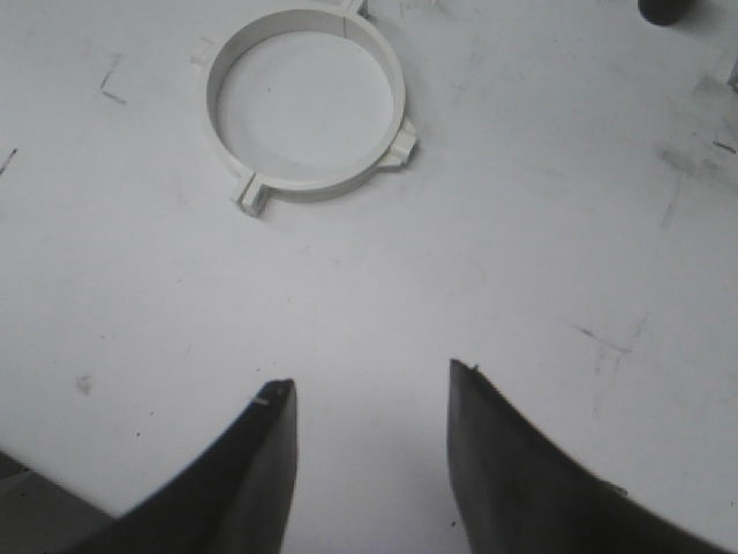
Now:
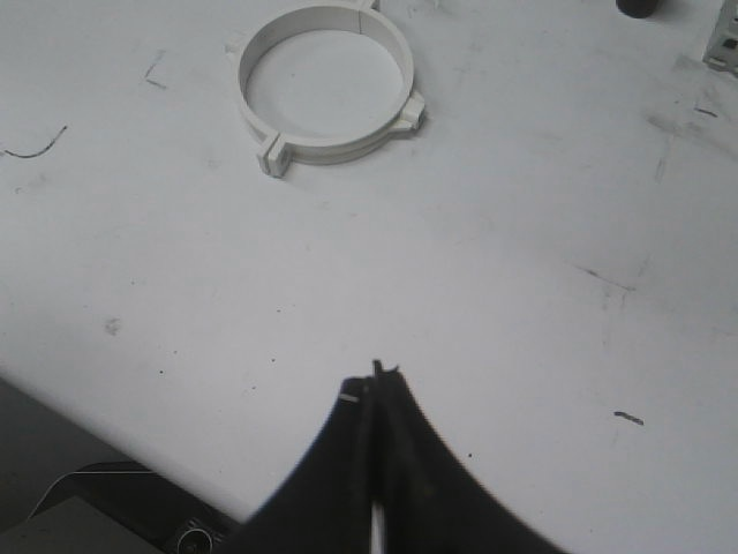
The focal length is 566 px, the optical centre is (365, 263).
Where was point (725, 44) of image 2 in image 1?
out of view
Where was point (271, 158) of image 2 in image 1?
[246, 203]
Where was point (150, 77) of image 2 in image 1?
[106, 89]
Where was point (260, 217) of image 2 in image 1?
[235, 264]
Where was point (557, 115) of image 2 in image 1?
[562, 147]
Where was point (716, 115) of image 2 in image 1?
[735, 151]
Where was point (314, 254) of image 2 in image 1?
[293, 308]
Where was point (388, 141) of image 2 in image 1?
[375, 174]
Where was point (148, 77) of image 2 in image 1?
[103, 89]
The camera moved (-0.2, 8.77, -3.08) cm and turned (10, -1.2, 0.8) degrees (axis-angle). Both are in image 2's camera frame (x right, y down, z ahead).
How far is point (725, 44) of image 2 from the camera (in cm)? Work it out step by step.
Match in image 1: out of view, so can't triangulate
Estimated depth: about 37.8 cm
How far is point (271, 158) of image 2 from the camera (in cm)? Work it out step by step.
Match in image 1: (246, 203)
Lens distortion: small
Corrected for the turn = (246, 203) rotated by (-10, 1.2, -0.8) degrees = (259, 304)
Shift in y = 304 - 158 = 146 px
Pixels from centre = 304 - 263 = 41 px
Depth = (focal length * move down - pixels from centre * move ahead) / shift = (566 * 8.77 - 41 * (-3.08)) / 146 = (4963.82 - (-126.28)) / 146 = 5090.1 / 146 = 34.9 cm
